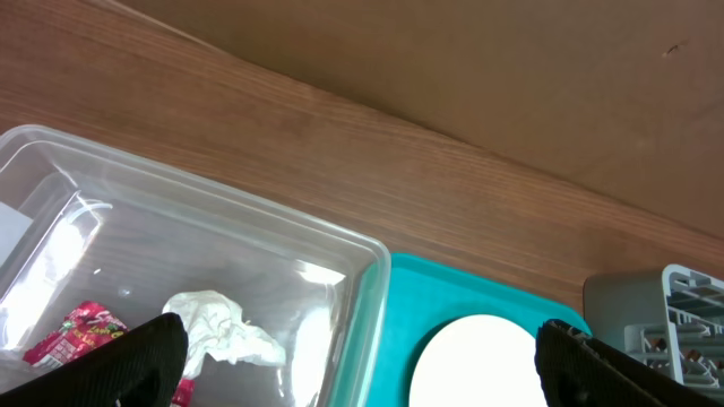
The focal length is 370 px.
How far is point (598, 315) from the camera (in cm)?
45.9
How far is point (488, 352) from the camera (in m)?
0.420
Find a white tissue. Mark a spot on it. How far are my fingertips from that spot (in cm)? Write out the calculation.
Where the fingertips would meet: pixel (359, 334), depth ≈ 9.5 cm
White tissue: pixel (234, 340), depth ≈ 31.9 cm
Forward = object depth - fingertip depth = 31.9 - 9.5 = 22.4 cm
Right of the fingertips ≈ -11.1 cm
Down from the fingertips ≈ 8.5 cm
Distance = sqrt(forward^2 + right^2 + down^2) = sqrt(22.4^2 + (-11.1)^2 + 8.5^2) = 26.4 cm
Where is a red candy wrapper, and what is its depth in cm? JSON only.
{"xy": [92, 327], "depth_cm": 30.4}
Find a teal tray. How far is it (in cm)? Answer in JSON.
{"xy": [438, 294], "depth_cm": 43.1}
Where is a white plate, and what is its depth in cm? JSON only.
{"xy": [476, 363], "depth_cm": 41.2}
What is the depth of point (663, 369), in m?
0.374
